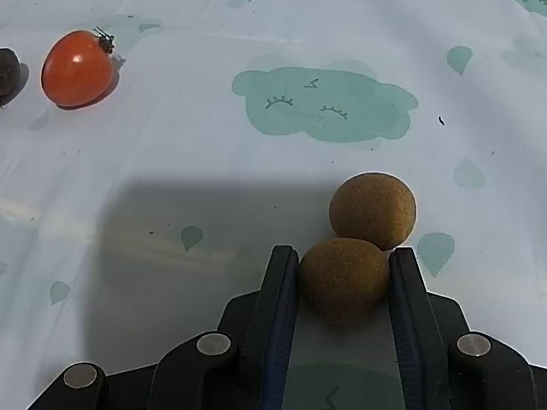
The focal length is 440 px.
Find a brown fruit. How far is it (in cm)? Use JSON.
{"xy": [372, 208], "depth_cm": 12.3}
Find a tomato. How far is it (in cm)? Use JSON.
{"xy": [76, 69], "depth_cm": 15.8}
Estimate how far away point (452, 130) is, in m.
0.165
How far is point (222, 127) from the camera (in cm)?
16.6
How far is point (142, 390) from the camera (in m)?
0.070
